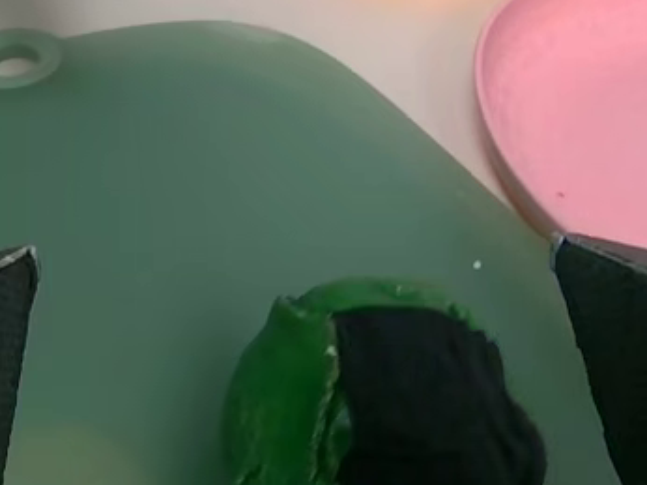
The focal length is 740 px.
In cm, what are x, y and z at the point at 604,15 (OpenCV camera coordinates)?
(11.0, -9.0, 30.2)

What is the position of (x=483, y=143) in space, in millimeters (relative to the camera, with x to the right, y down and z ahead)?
(51, -32, 246)

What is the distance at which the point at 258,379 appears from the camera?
0.14 m

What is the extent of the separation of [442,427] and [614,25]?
0.23 meters

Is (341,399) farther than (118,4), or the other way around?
(118,4)

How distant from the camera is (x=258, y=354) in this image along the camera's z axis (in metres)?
0.14

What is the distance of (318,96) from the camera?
0.831 feet

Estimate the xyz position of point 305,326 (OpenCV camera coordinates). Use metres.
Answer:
(-0.004, 0.016, 0.139)

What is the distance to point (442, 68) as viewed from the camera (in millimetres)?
275

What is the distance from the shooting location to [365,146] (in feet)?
0.79

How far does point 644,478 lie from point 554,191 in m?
0.16

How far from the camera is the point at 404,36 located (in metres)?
0.28

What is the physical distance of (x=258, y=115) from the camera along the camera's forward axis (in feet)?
0.79

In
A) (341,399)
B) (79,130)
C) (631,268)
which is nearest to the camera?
(631,268)

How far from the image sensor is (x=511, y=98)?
26.4 centimetres

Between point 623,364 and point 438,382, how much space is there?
5.0 cm

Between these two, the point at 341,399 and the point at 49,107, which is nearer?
the point at 341,399

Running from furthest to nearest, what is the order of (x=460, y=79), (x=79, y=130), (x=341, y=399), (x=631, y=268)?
1. (x=460, y=79)
2. (x=79, y=130)
3. (x=341, y=399)
4. (x=631, y=268)

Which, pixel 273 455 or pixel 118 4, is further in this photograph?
pixel 118 4

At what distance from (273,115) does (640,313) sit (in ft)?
0.57

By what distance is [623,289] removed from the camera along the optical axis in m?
0.09

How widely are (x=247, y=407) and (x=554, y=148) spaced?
0.510 feet

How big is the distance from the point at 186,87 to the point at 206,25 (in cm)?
3.8
